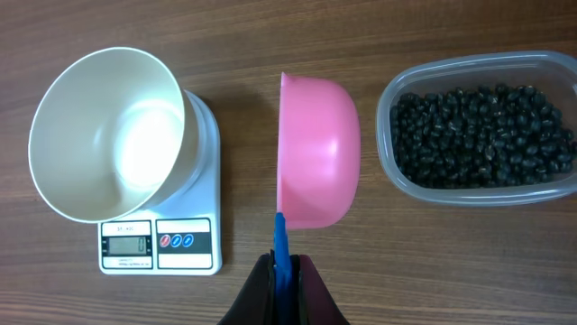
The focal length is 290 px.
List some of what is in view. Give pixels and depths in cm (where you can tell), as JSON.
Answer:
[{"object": "black beans", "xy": [482, 134], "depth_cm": 24.1}, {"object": "pink scoop", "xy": [316, 153]}, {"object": "clear tub", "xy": [469, 197]}]

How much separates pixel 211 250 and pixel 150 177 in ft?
0.348

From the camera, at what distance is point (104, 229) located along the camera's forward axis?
0.341m

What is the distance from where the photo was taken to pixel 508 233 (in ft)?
0.907

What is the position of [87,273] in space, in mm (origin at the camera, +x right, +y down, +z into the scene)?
(-247, 140, 361)

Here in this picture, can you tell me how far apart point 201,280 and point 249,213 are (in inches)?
3.66

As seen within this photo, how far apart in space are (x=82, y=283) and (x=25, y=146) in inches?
8.59

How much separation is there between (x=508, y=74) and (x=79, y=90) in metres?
0.408

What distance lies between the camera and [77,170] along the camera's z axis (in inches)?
12.03

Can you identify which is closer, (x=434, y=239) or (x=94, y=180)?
(x=434, y=239)

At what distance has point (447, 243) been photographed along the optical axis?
28.6cm

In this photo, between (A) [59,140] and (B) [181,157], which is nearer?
(B) [181,157]

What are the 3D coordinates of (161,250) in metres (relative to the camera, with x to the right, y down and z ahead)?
(-0.138, 0.099, 0.325)

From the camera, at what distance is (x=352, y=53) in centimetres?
33.9

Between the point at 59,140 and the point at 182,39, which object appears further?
the point at 182,39

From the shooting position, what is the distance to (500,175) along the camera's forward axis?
0.228 meters

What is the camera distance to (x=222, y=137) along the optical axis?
355mm

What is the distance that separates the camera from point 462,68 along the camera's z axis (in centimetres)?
24.3
